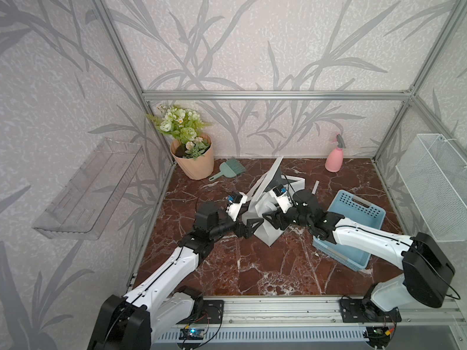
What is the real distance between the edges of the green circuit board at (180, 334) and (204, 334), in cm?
7.8
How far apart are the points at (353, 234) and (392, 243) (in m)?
0.089
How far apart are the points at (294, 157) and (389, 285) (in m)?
0.806
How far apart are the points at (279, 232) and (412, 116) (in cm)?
80.4
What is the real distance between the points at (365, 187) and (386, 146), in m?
0.260
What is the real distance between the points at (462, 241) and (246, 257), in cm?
75.1
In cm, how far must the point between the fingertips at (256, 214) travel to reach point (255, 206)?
4.3
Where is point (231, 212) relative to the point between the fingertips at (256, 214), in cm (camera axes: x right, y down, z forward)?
-7.9, -2.0, -7.7
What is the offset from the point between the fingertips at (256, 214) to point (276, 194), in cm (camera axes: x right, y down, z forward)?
6.9, -7.9, -6.3
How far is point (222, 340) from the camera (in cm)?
70.7
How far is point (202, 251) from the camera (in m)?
0.594
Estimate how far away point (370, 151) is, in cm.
125.0
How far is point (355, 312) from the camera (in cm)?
74.4
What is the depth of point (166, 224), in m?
0.971
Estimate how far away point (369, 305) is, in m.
0.660
